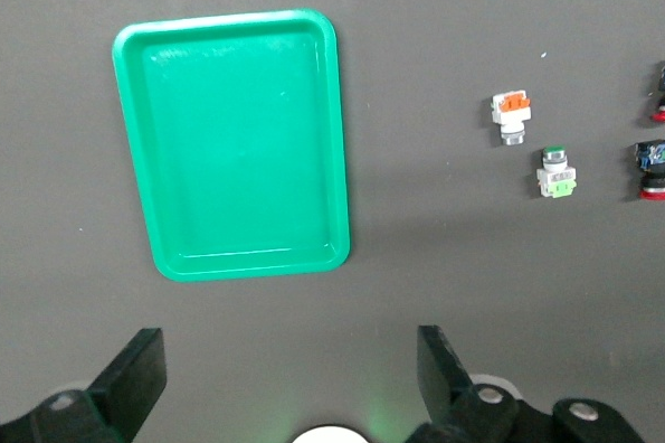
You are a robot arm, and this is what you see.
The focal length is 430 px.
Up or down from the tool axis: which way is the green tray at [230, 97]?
up
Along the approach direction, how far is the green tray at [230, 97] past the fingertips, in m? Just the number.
0.397
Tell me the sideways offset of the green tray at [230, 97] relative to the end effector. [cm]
left 10.3
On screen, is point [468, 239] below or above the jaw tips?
above
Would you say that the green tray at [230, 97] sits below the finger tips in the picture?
no
